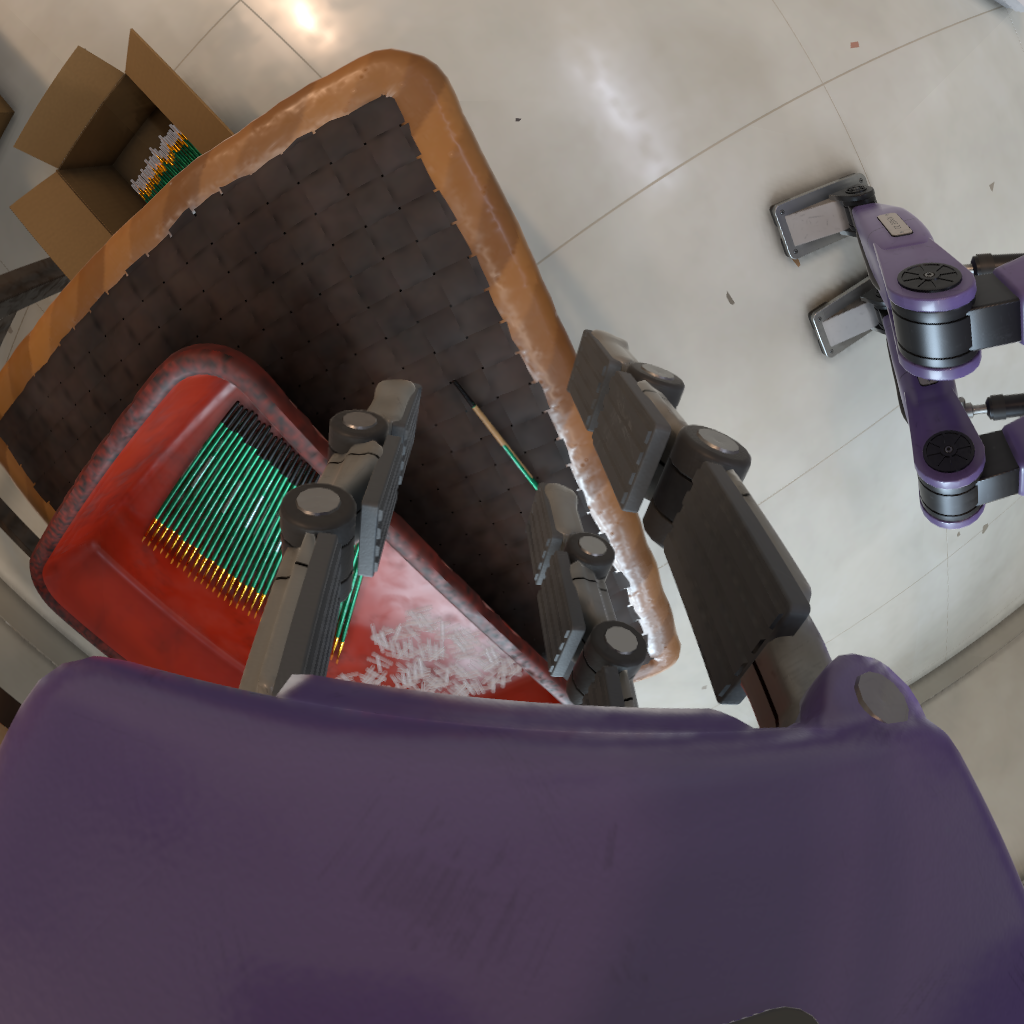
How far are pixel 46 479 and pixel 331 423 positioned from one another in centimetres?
46.2

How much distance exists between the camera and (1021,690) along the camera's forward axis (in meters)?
1.234

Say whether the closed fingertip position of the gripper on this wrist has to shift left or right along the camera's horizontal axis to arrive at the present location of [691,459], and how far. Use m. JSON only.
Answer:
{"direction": "right", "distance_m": 0.039}

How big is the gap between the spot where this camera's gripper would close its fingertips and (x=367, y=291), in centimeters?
22.0

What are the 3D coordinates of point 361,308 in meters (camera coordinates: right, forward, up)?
(-0.097, 0.312, 0.132)

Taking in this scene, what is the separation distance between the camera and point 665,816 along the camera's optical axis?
2.8cm

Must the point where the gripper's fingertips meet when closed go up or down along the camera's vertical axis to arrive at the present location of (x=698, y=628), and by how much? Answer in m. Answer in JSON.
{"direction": "down", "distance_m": 0.033}

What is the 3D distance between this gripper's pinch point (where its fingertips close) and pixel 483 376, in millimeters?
213

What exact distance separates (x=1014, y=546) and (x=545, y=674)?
186.0 cm

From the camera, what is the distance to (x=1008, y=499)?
3.528 ft

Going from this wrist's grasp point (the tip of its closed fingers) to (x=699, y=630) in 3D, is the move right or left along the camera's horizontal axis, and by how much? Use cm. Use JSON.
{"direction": "right", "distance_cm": 3.6}

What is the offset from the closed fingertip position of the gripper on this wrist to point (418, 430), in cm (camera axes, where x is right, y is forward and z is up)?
(-5.9, 22.0, 4.2)

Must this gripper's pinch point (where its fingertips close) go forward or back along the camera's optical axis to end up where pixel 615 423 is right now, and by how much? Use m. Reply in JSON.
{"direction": "back", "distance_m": 0.035}

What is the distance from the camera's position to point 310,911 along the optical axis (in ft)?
0.064

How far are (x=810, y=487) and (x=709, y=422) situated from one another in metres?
0.318

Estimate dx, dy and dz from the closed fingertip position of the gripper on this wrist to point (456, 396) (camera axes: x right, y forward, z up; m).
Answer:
(-0.031, 0.207, 0.064)

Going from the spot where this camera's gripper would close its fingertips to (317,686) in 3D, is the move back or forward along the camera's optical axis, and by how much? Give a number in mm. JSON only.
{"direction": "back", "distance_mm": 106}

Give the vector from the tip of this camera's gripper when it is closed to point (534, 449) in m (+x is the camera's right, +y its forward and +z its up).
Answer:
(0.024, 0.234, 0.030)

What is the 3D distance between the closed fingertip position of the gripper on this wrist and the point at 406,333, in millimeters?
213

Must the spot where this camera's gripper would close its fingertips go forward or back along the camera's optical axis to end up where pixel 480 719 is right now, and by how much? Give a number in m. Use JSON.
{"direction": "back", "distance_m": 0.106}
